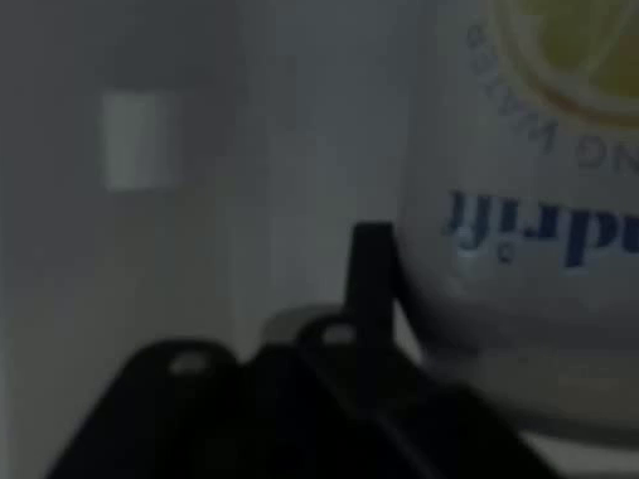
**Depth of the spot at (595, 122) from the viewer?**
Maybe 5 inches.

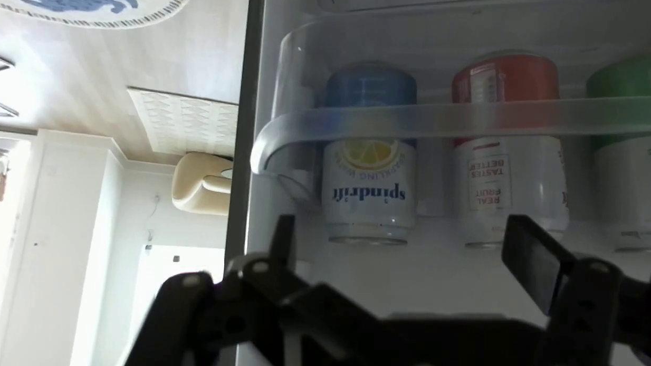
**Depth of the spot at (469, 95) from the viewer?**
Maybe 10 inches.

